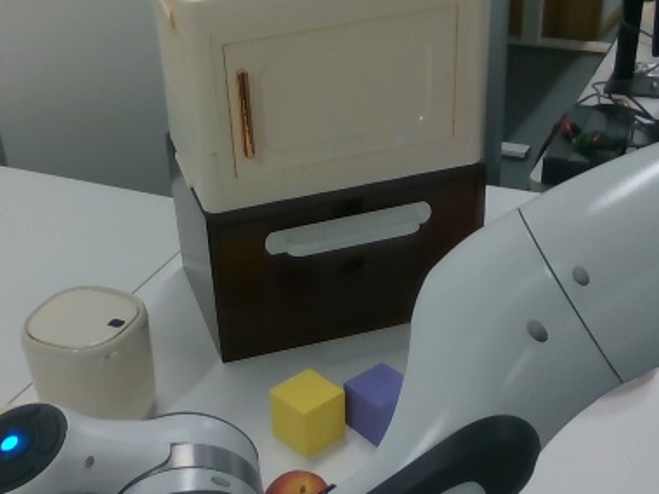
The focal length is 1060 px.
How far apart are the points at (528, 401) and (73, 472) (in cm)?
25.1
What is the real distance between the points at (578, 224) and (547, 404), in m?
0.092
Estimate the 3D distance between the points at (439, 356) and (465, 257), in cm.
5.8
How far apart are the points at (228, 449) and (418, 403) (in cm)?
14.2
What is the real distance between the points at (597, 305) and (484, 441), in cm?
8.6
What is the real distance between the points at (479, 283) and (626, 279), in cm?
7.1
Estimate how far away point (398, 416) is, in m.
0.539
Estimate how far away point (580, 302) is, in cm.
51.9
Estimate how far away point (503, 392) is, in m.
0.522
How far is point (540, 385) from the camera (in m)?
0.527
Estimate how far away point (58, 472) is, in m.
0.587
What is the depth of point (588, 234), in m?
0.521
